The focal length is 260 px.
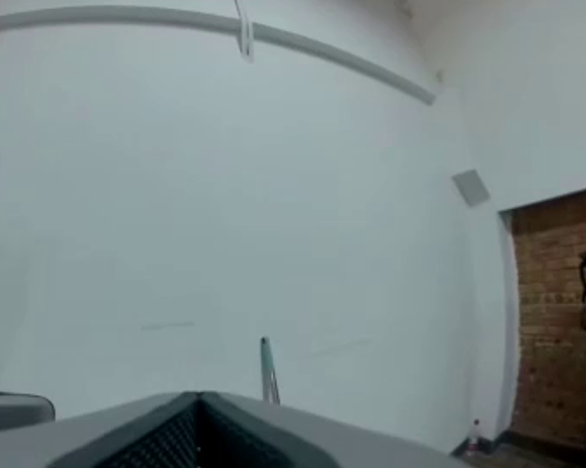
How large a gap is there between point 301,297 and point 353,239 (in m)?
0.300

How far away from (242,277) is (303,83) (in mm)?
796

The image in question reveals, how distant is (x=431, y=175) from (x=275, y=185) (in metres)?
0.948

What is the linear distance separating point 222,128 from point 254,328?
2.001ft

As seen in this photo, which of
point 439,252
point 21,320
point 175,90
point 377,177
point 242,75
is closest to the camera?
point 21,320

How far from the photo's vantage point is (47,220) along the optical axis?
0.453 m

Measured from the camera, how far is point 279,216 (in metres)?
0.812

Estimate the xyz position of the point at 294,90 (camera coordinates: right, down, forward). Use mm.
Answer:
(30, -544, 967)

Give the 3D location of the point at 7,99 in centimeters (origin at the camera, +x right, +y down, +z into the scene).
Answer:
(-76.6, -43.2, 41.5)

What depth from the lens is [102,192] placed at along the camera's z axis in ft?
1.783

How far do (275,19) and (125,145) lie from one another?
83.3 centimetres

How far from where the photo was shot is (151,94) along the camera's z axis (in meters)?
0.661

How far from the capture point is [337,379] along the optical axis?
82.3 centimetres

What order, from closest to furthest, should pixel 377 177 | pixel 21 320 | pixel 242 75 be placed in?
pixel 21 320, pixel 242 75, pixel 377 177

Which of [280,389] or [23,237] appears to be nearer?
[23,237]

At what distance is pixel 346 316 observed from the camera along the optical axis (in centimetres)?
88.2

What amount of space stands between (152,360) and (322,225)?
66.0 cm

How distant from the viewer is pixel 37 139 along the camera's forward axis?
45.9 cm

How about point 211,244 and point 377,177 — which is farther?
point 377,177

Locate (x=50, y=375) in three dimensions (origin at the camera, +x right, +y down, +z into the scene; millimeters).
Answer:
(-552, 345, 387)

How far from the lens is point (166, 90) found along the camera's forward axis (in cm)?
69.1

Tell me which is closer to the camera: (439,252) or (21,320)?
(21,320)

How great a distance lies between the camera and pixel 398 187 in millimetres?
1175
